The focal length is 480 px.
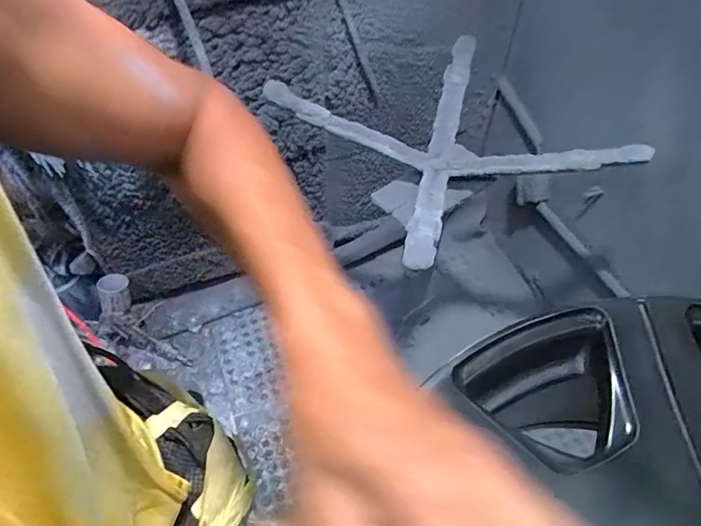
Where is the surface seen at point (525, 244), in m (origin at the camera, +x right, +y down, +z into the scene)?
(0.585, -0.062, 1.596)

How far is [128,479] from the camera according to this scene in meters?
0.314

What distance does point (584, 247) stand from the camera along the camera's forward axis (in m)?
1.442

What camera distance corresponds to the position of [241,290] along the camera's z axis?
5.331 feet

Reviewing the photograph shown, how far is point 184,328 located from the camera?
1564 mm

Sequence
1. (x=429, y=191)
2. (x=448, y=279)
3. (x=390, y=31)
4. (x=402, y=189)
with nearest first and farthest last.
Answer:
(x=429, y=191) → (x=402, y=189) → (x=390, y=31) → (x=448, y=279)

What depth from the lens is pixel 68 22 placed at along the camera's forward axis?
0.713ft

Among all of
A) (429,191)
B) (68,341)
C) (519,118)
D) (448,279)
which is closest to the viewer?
(68,341)

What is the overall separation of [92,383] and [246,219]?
0.121m

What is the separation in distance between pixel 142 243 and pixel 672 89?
144.9 centimetres

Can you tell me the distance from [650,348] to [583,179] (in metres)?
1.015

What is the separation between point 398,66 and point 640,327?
1.102 metres

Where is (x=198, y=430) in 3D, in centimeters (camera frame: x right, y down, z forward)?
(-13.4, 14.7, 41.9)

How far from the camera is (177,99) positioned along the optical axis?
0.282 m

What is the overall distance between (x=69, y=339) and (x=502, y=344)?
0.935 feet

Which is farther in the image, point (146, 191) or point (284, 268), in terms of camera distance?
point (146, 191)

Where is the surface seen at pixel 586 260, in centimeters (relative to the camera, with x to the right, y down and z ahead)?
(72.4, -0.8, 146.6)

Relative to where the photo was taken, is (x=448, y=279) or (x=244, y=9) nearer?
(x=244, y=9)

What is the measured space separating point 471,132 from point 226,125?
57.95 inches

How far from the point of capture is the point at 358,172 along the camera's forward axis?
148.9 cm

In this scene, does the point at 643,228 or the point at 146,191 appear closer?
the point at 146,191

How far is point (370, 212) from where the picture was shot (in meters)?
1.666

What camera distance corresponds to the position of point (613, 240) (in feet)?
4.474
